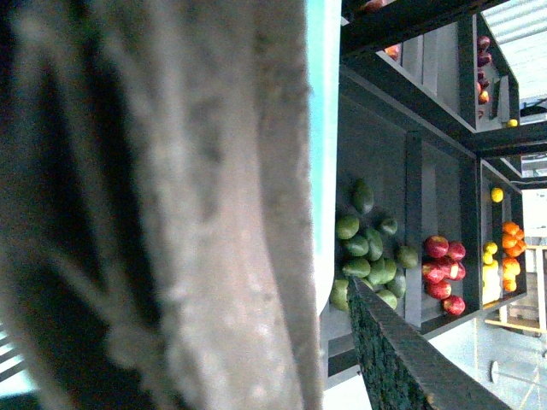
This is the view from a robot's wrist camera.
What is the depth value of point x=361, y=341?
87 millimeters.
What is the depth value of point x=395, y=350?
69 millimeters.
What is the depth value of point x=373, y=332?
79 millimeters.
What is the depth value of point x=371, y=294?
91 millimeters.
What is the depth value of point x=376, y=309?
83 millimeters.
